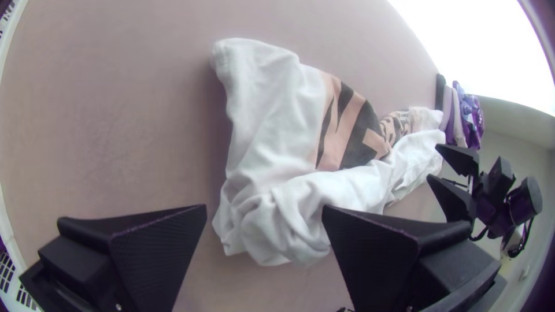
Give me the depth of the spot at pixel (167, 204).
A) 418 mm
B) 155 mm
C) 254 mm
B
Give me the depth of the spot at pixel (245, 62).
A) 64 mm
B) 128 mm
B
Give me the depth of the spot at pixel (432, 165).
A) 361 mm
B) 175 mm
A
Give me the depth of the spot at pixel (263, 294).
A) 233 mm
B) 353 mm
A
